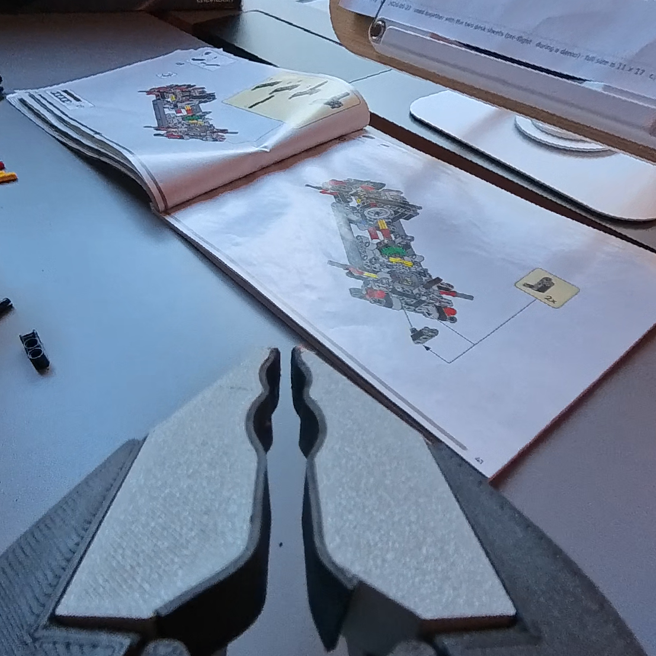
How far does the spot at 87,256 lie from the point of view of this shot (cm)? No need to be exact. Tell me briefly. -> From the viewpoint of this photo, the spot at 87,256 is 29 cm away.
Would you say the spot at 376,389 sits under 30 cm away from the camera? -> Yes
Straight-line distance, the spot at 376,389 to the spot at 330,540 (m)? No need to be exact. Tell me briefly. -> Going straight from the spot at 376,389 to the spot at 330,540 covers 0.15 m.
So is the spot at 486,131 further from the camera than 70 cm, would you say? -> No
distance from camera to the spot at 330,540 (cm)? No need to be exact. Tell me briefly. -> The spot at 330,540 is at a depth of 7 cm.
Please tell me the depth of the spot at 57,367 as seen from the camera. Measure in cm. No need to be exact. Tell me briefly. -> Along the camera's viewing axis, the spot at 57,367 is 22 cm out.
